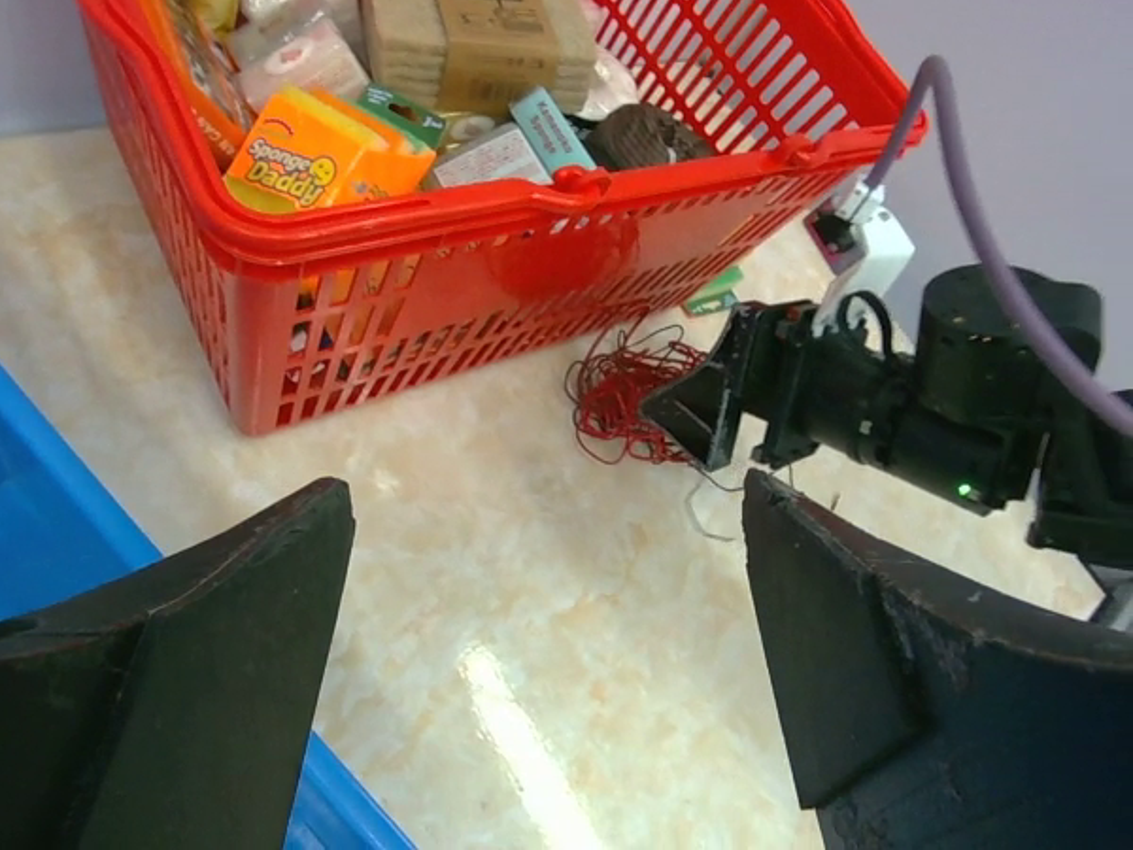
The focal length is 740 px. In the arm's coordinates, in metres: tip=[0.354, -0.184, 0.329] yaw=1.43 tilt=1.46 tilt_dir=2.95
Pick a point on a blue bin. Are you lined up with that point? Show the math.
Blue bin: pixel (27, 533)
Where the gripper would land if lowered straight down: (332, 728)
Error right in the picture ≈ -0.169 m
Error up in the picture ≈ 0.079 m
Picture right, in the arm's axes = (cos(yaw), sin(yaw)) = (cos(1.43), sin(1.43)) = (0.140, 0.990)
Picture up, in the arm's axes = (-sin(yaw), cos(yaw)) = (-0.990, 0.140)
Move = error right · picture right + error up · picture up = -0.169 · (0.140, 0.990) + 0.079 · (-0.990, 0.140) = (-0.102, -0.156) m
New position = tip + move = (0.354, -0.184) + (-0.102, -0.156) = (0.252, -0.340) m
Length of the move = √((-0.102)² + (-0.156)²) = 0.186 m
Lined up (within 0.02 m)? 0.186 ≥ 0.02, so no
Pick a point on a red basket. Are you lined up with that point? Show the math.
Red basket: pixel (439, 284)
Where the gripper would land if lowered straight down: (332, 728)
Error right in the picture ≈ 0.000 m
Error up in the picture ≈ 0.170 m
Picture right, in the arm's axes = (cos(yaw), sin(yaw)) = (cos(1.43), sin(1.43)) = (0.140, 0.990)
Picture up, in the arm's axes = (-sin(yaw), cos(yaw)) = (-0.990, 0.140)
Move = error right · picture right + error up · picture up = 0.000 · (0.140, 0.990) + 0.170 · (-0.990, 0.140) = (-0.168, 0.024) m
New position = tip + move = (0.354, -0.184) + (-0.168, 0.024) = (0.186, -0.160) m
Length of the move = √((-0.168)² + 0.024²) = 0.170 m
Lined up (within 0.02 m)? 0.170 ≥ 0.02, so no
